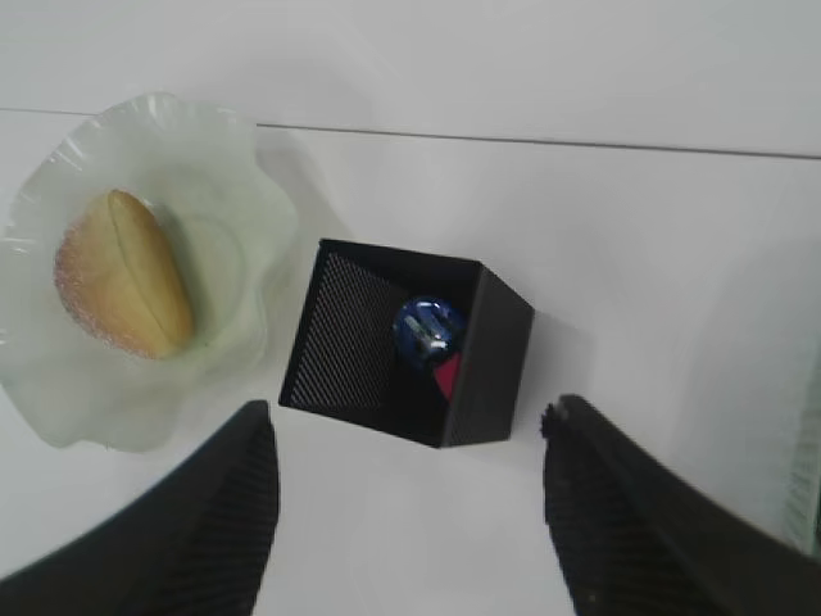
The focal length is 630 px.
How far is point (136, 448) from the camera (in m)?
0.34
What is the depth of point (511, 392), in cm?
31.1
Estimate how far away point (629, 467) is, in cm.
9.0
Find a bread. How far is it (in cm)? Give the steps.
Pixel: (118, 282)
Edges: (86, 214), (158, 357)
Size in pixels = sqrt((158 - 86)**2 + (357 - 214)**2) = 160 px
Actual size ~ 10.0 cm
Distance from the camera = focal length * actual size / size in pixels = 630 * 10.0 / 160 = 39.4 cm
